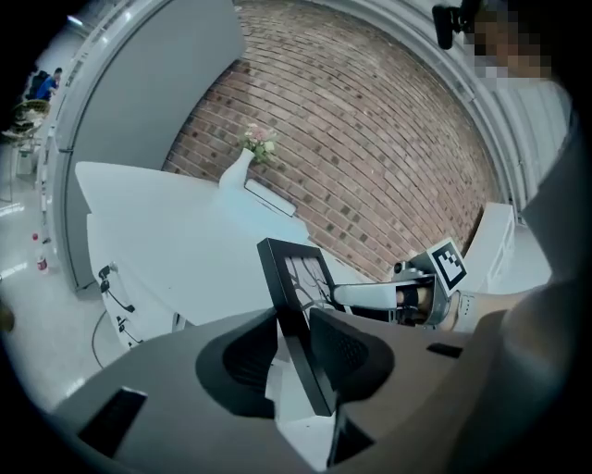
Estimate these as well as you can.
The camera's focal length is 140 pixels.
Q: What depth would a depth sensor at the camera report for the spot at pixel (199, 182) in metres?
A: 0.458 m
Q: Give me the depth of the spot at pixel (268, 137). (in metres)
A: 0.495 m
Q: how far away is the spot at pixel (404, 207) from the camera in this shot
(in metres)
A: 0.692 m
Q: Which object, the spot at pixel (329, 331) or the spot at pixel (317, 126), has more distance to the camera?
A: The spot at pixel (317, 126)
